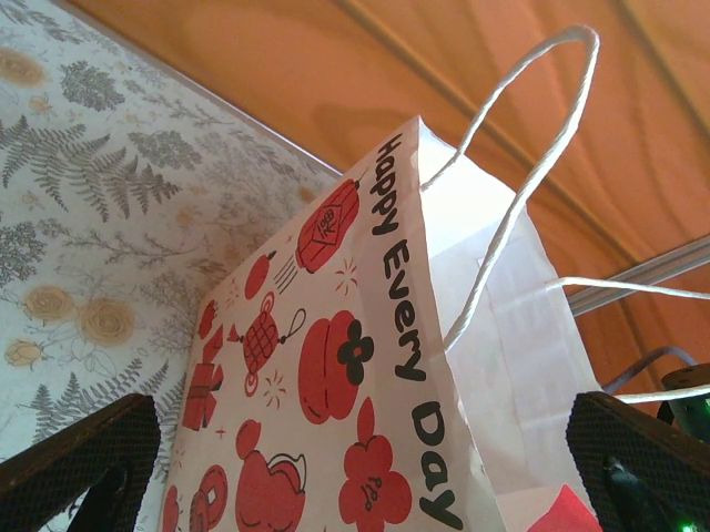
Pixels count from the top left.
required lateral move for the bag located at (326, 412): left
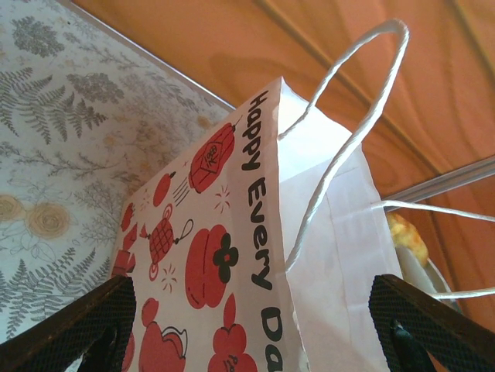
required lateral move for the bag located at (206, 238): left
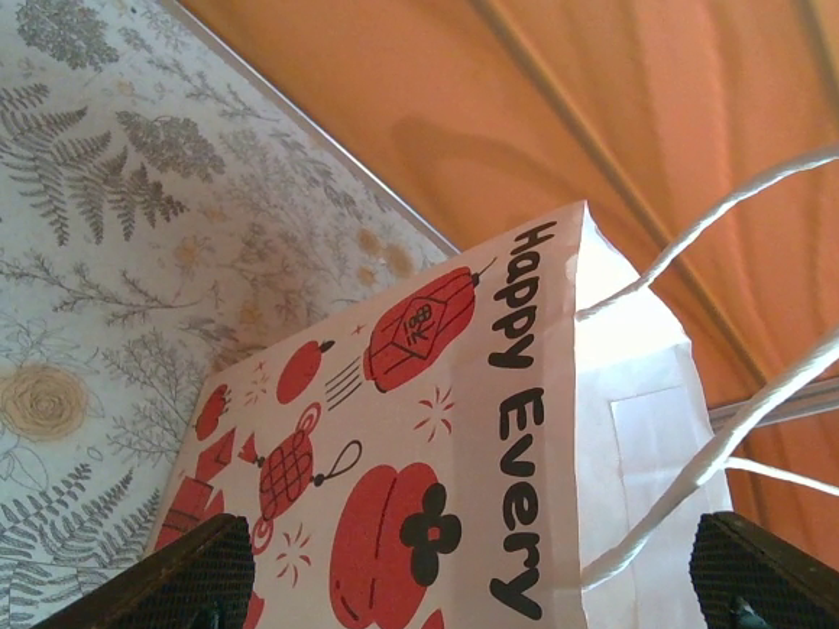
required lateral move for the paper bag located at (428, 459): left
